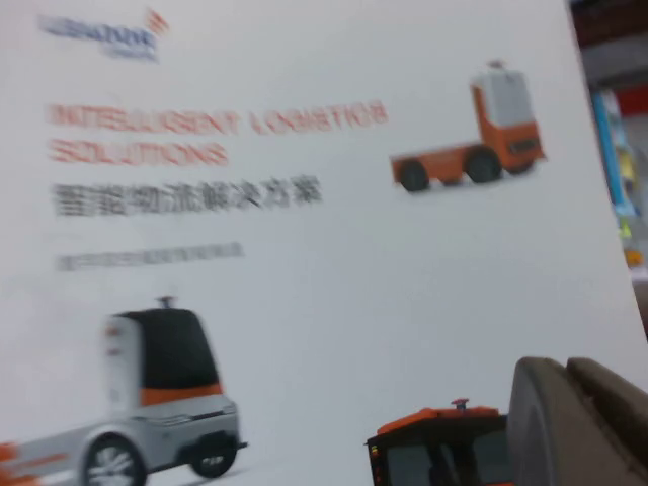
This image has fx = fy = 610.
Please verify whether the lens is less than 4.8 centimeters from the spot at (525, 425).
no

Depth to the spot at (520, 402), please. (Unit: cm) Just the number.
10.7

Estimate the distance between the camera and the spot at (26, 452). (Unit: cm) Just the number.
18.6

